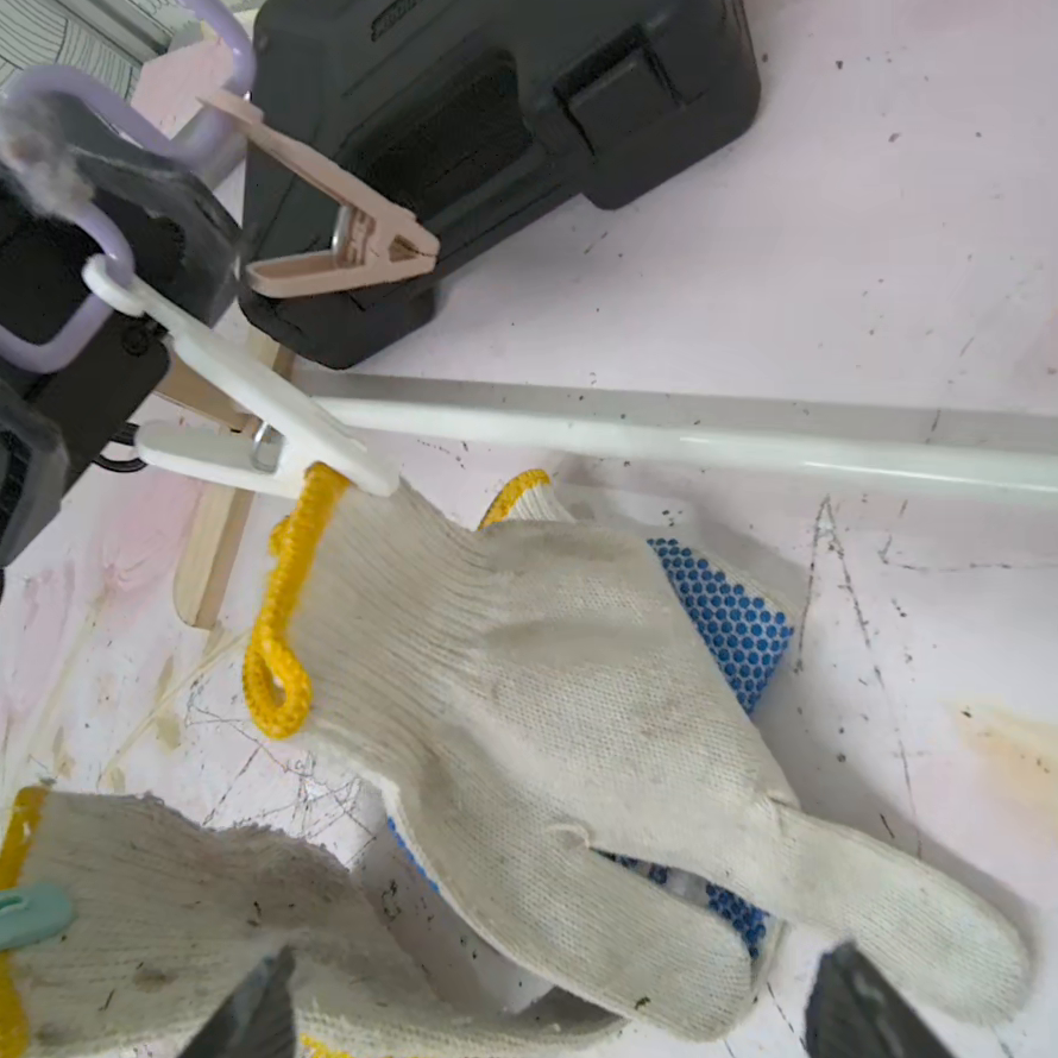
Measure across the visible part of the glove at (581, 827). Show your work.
Physical span ≈ 8.6 cm
Edge pixels: (481, 934), (724, 675)
Span in the image = √((724 - 481)² + (934 - 675)²) = 355 px
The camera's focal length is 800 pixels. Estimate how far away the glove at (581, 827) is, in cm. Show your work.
Distance = focal length · physical span / span in the image = 800 · 8.6 / 355 = 19.4 cm
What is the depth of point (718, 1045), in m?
0.225
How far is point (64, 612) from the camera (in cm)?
52.4
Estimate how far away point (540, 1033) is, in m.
0.233
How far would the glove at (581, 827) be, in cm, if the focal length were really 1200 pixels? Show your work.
Distance = focal length · physical span / span in the image = 1200 · 8.6 / 355 = 29.1 cm
